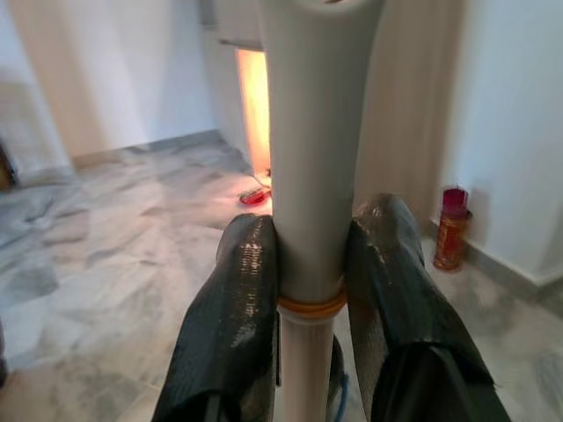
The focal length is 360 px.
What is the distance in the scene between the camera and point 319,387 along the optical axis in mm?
127

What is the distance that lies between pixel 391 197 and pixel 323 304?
0.115ft

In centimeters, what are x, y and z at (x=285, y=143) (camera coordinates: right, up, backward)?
(0.0, 1.4, -7.5)

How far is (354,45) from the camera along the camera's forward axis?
6.3cm

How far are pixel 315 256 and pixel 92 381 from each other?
45.31 inches

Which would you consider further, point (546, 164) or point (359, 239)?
point (546, 164)

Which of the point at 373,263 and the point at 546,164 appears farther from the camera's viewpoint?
the point at 546,164

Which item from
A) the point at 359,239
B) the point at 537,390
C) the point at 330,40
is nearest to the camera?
the point at 330,40

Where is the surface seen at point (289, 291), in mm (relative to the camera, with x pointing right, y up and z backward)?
(1, -21, -96)

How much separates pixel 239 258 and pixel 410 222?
0.151 ft

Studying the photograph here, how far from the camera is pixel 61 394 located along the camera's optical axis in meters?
0.967

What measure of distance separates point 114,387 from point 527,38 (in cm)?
143.8

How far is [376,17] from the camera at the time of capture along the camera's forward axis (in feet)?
0.211

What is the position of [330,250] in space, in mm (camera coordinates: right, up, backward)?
(11, -10, -88)

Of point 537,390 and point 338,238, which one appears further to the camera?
point 537,390

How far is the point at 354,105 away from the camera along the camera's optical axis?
0.071 m

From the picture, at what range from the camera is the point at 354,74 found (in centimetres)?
6.7

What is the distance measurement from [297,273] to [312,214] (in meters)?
0.019

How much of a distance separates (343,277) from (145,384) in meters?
1.069

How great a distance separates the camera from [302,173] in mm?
77

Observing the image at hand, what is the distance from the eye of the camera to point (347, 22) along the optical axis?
0.199ft

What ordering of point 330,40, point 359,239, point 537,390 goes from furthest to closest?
point 537,390 > point 359,239 > point 330,40

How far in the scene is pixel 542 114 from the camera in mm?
940
